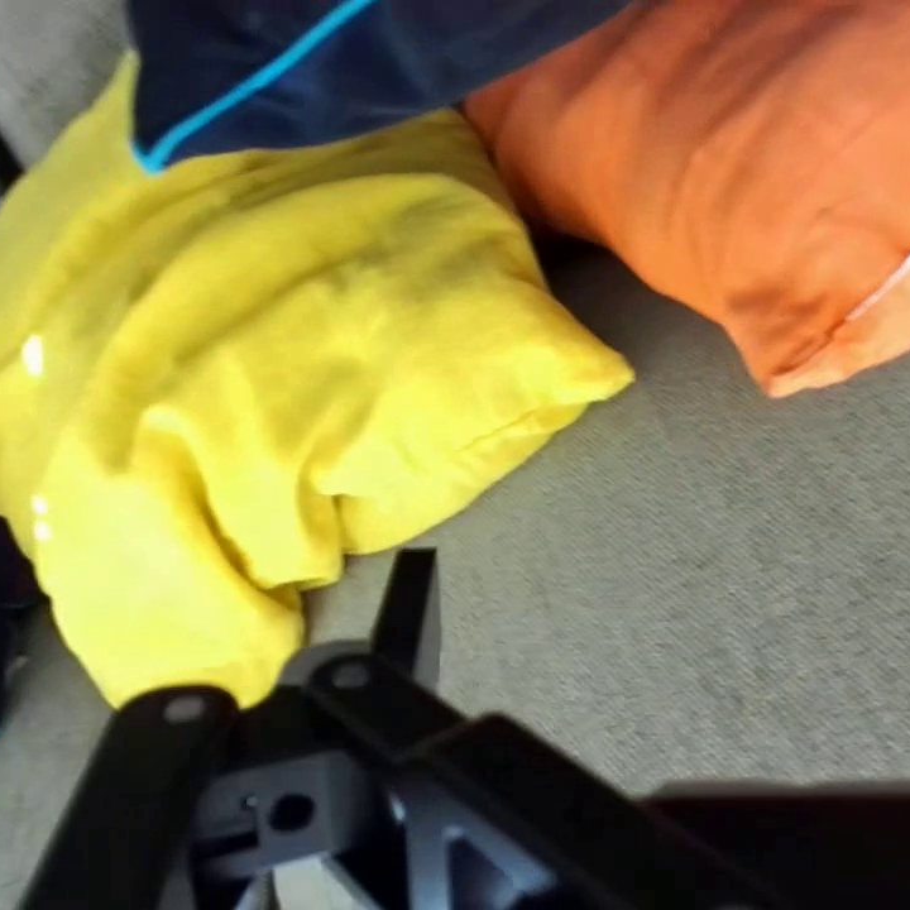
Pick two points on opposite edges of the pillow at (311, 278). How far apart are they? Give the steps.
Physical size ~ 35.2 cm
Opposite edges: (15, 533), (475, 138)
Size in the image = sqrt((475 - 15)**2 + (533 - 138)**2) = 606 px
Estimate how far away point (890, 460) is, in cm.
41.2
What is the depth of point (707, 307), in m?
0.402
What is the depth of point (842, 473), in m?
0.418
